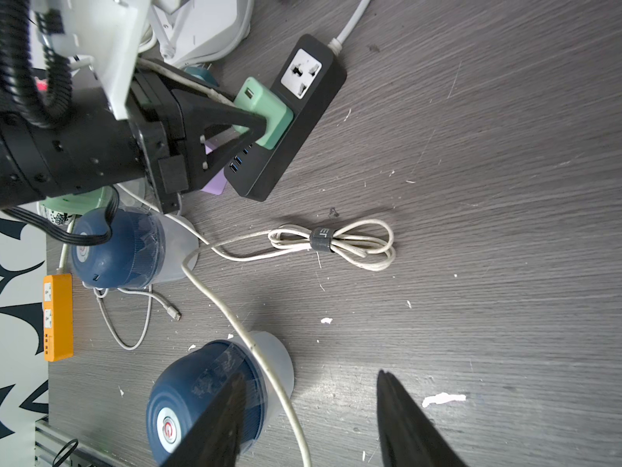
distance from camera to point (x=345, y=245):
9.6 inches
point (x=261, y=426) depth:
8.8 inches
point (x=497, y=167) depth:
7.6 inches
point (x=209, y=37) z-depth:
13.1 inches
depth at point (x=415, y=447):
2.5 inches
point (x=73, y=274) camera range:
22.4 inches
